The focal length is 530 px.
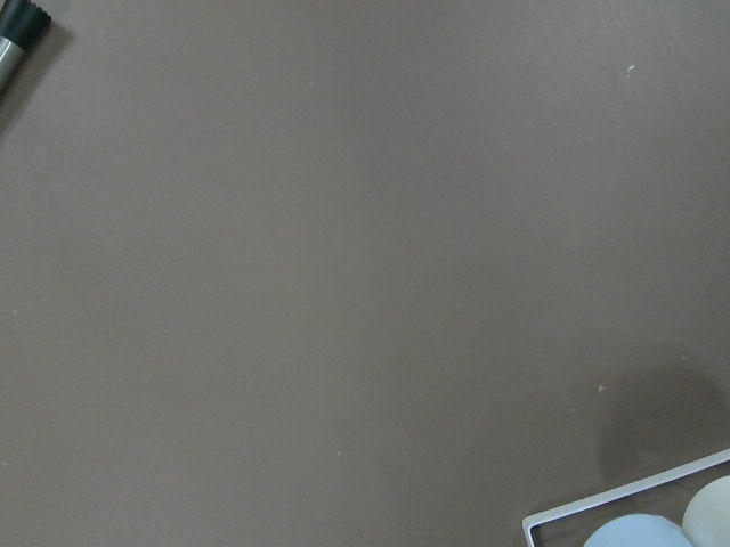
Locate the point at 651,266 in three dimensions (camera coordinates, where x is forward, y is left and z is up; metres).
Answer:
(0.422, -0.228, 0.008)

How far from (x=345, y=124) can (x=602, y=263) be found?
0.234 metres

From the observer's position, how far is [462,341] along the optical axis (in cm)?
41.5

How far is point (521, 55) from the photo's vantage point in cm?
43.3

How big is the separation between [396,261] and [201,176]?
16.9 centimetres

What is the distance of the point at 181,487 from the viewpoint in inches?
15.90

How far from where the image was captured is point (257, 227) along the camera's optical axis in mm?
419

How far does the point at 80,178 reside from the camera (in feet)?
1.378

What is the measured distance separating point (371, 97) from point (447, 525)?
1.120 ft

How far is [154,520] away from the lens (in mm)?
402

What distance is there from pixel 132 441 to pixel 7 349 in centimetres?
12.2

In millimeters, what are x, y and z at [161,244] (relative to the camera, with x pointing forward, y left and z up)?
(417, 160, 25)

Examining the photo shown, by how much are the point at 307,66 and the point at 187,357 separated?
0.251 metres

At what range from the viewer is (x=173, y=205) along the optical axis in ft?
1.376

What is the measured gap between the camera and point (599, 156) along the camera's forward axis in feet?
1.404

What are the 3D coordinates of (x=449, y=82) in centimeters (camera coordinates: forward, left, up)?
(43.1, -6.8, 15.8)

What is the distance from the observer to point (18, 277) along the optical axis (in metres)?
0.414

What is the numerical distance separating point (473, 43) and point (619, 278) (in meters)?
0.223
